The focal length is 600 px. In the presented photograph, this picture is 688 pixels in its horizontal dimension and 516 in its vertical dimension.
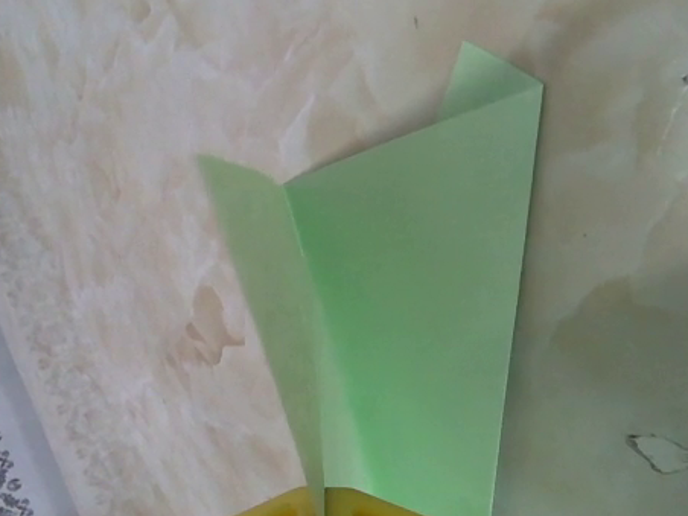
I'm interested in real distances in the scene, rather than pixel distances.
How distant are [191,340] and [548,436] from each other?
15.8 cm

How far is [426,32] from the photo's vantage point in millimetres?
113

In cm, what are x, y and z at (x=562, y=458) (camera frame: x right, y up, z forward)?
(4.3, -3.9, 11.6)

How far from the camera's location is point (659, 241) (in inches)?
3.61

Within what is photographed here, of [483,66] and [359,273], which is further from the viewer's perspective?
[359,273]

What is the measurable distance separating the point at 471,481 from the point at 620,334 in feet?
0.178

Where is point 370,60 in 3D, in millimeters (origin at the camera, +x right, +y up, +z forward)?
(5, 40, 125)

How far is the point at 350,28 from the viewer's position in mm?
126

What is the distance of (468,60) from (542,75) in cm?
1.5

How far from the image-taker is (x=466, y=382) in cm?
12.7

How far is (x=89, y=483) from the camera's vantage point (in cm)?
51.1

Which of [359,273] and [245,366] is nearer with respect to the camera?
[359,273]

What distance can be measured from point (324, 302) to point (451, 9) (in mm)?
72

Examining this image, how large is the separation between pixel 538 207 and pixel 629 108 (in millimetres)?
22

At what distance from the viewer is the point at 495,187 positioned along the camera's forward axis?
109mm

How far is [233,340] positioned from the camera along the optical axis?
21.0 cm

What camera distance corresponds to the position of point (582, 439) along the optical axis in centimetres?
11.1

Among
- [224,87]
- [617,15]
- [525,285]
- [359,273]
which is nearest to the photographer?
[617,15]

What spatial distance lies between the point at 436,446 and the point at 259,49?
106 millimetres

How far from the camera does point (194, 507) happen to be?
0.984 feet

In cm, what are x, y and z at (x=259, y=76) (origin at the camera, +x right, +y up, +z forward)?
(-2.2, 4.6, 15.4)

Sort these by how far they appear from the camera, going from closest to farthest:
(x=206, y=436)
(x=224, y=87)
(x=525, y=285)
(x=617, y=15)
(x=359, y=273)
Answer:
(x=617, y=15) → (x=525, y=285) → (x=359, y=273) → (x=224, y=87) → (x=206, y=436)

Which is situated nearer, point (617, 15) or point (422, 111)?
point (617, 15)
